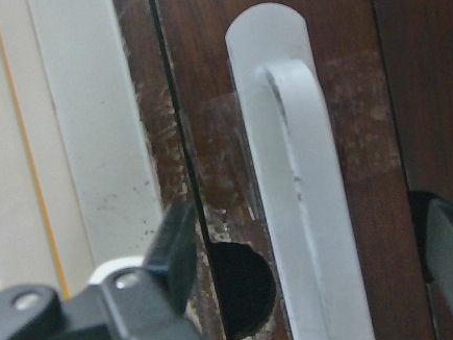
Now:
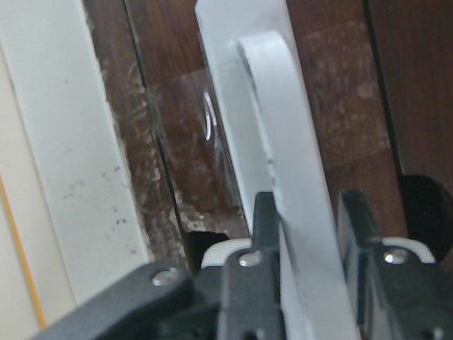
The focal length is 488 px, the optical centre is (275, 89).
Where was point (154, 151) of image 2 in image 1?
[182, 167]
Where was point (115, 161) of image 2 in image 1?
[145, 176]
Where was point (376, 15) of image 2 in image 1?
[388, 43]
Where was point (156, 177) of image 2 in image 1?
[183, 191]
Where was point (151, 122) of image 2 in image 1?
[182, 141]
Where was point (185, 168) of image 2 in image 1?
[212, 184]
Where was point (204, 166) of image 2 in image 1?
[231, 182]
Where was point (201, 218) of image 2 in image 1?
[227, 230]
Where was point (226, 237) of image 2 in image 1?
[250, 248]
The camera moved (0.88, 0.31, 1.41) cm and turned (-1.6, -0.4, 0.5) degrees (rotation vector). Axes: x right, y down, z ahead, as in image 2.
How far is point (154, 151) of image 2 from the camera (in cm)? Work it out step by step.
Match in image 1: (182, 167)
Lens distortion: small
With the camera's turn undone = (182, 167) rotated by (1.6, 0.4, -0.5) degrees = (187, 154)
Disparity in x = 187 - 154 = 33 px
Pixels from centre = 187 - 275 = -88 px
Depth = (focal length · move right - pixels from centre · move ahead) / disparity = (488 · 0.88 - (-88) · 1.41) / 33 = (429.44 - (-124.08)) / 33 = 553.52 / 33 = 16.8 cm
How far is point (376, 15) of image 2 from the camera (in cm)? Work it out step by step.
Match in image 1: (388, 43)
Lens distortion: small
With the camera's turn undone = (388, 43) rotated by (1.6, 0.4, -0.5) degrees = (391, 28)
Disparity in x = 391 - 376 = 15 px
Pixels from centre = 391 - 275 = 116 px
Depth = (focal length · move right - pixels from centre · move ahead) / disparity = (488 · 0.88 - 116 · 1.41) / 15 = (429.44 - 163.56) / 15 = 265.88 / 15 = 17.7 cm
